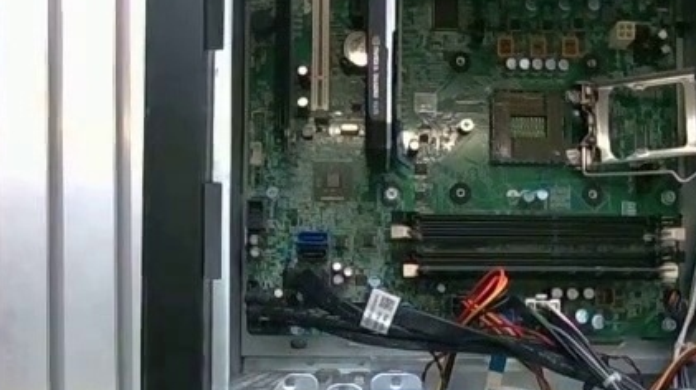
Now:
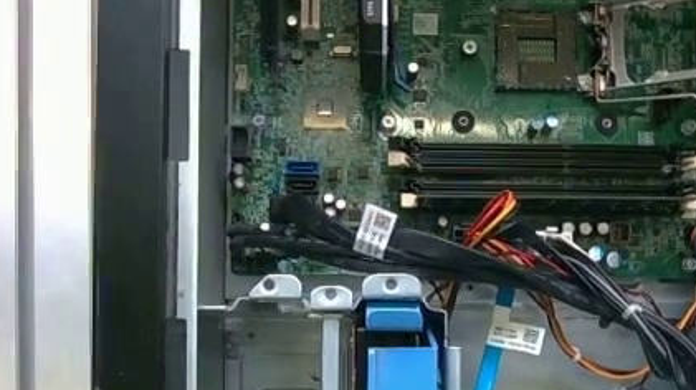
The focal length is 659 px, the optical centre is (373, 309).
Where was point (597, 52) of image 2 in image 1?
[584, 128]
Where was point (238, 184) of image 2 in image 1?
[254, 253]
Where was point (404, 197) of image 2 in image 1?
[406, 267]
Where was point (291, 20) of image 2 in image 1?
[302, 101]
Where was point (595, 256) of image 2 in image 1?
[581, 320]
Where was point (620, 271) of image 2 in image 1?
[605, 331]
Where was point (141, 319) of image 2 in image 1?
out of view
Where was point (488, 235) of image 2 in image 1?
[483, 311]
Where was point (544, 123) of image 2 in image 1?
[535, 194]
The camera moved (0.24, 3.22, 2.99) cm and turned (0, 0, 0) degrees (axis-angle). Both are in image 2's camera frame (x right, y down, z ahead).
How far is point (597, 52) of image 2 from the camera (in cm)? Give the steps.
Match in image 1: (584, 128)
Lens distortion: small
Corrected for the turn = (584, 128) rotated by (0, 0, 0) degrees = (584, 128)
Shift in y = 128 - 52 = 76 px
Pixels from centre = 128 - 309 = -181 px
Depth = (focal length * move down - pixels from centre * move ahead) / shift = (659 * 3.22 - (-181) * 2.99) / 76 = (2121.98 - (-541.19)) / 76 = 2663.17 / 76 = 35.0 cm
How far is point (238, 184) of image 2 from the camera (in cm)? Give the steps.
Match in image 1: (254, 253)
Lens distortion: small
Corrected for the turn = (254, 253) rotated by (0, 0, 0) degrees = (254, 253)
Shift in y = 253 - 184 = 69 px
Pixels from centre = 253 - 309 = -56 px
Depth = (focal length * move down - pixels from centre * move ahead) / shift = (659 * 3.22 - (-56) * 2.99) / 69 = (2121.98 - (-167.44)) / 69 = 2289.42 / 69 = 33.2 cm
